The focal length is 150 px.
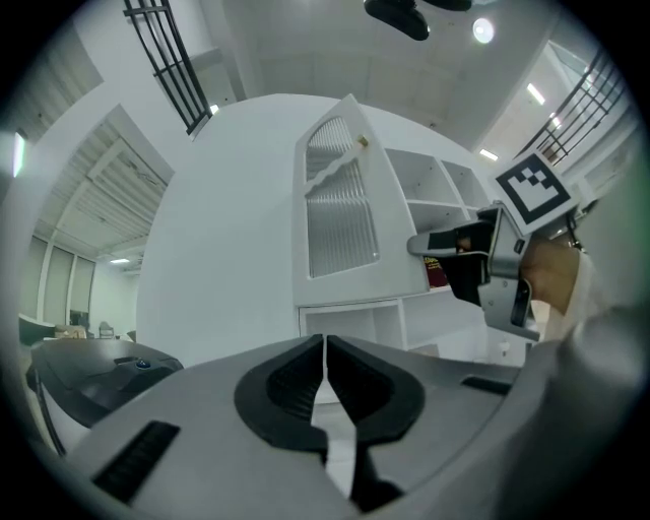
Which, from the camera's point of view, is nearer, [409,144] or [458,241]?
[458,241]

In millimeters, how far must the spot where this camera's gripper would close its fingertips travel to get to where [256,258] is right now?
654

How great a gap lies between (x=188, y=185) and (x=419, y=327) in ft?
5.570

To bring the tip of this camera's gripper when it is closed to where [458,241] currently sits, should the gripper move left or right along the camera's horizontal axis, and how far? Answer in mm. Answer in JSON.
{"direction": "right", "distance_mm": 132}

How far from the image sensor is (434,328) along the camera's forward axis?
0.609m

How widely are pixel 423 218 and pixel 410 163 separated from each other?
32.5 centimetres

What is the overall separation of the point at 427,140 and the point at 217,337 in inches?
83.29

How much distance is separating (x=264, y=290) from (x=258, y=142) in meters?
1.102

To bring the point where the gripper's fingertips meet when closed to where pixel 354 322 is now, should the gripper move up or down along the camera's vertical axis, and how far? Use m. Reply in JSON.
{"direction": "down", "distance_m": 0.207}

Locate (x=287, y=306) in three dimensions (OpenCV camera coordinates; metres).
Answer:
(-0.152, 0.195, 0.617)

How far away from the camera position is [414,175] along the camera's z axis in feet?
2.381

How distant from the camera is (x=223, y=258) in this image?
67.4cm

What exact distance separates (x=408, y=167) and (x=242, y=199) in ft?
3.050

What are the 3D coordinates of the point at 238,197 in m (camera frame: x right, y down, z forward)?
(-0.496, -0.359, 0.781)

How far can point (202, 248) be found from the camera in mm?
690

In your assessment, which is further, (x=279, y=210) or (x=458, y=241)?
(x=279, y=210)

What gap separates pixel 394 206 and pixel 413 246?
0.302 feet

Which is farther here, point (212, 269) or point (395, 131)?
point (395, 131)

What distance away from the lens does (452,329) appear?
1.977 feet

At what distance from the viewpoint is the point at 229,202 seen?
0.771 meters

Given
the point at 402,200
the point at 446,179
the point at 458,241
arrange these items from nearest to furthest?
the point at 458,241 → the point at 402,200 → the point at 446,179

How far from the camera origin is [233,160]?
0.887 metres

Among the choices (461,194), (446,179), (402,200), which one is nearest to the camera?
(402,200)

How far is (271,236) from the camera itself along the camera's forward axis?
70.9 centimetres

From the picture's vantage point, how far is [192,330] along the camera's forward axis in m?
0.569

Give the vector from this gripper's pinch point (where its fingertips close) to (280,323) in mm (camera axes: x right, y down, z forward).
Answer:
(-188, 211, 485)

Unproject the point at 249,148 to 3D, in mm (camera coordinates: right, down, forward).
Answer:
(-556, -825, 925)
